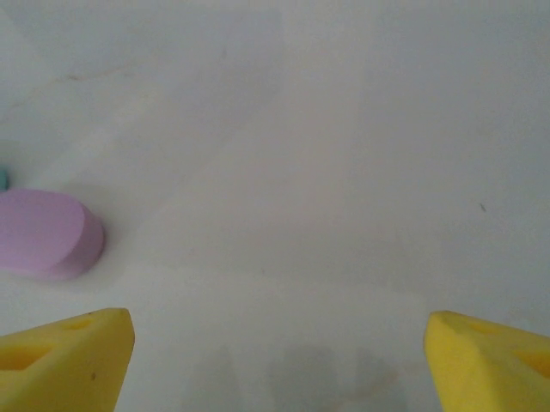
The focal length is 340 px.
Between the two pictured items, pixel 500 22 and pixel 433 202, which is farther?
pixel 500 22

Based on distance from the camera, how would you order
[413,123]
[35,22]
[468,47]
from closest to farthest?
1. [413,123]
2. [468,47]
3. [35,22]

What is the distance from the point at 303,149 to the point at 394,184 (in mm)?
54

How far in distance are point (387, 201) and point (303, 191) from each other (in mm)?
44

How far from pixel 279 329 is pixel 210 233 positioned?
2.34 inches

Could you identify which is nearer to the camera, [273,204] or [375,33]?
[273,204]

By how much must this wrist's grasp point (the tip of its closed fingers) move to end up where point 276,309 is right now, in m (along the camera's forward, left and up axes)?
(0.063, 0.000, -0.015)

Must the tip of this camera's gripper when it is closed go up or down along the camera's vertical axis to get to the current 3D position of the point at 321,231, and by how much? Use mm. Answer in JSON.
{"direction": "up", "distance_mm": 21}

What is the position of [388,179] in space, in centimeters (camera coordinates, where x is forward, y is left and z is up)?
(18.3, -6.3, 1.4)

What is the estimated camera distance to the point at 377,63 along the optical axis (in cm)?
22.2

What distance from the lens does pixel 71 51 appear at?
0.814ft

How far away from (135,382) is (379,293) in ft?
0.383

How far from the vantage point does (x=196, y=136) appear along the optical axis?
20.5 cm

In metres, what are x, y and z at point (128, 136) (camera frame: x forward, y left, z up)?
(0.208, 0.089, 0.043)

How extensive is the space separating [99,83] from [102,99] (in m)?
0.016

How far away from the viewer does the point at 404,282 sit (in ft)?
0.520

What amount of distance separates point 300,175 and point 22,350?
0.473 ft

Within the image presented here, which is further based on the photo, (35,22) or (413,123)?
(35,22)

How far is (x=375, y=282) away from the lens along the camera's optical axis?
15.9 cm

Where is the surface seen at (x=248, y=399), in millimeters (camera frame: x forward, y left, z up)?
(141, 10, -82)

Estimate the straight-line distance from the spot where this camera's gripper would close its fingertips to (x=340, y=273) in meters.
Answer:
0.075

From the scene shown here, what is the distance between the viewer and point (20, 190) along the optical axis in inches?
6.58

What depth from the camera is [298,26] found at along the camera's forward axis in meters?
0.244

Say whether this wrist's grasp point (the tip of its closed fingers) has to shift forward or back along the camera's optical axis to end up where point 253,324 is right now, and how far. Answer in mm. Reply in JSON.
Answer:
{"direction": "forward", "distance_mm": 61}

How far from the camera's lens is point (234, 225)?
0.177 m

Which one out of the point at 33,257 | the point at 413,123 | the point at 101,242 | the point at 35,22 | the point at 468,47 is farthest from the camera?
the point at 35,22

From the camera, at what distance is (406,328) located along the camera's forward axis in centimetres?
15.0
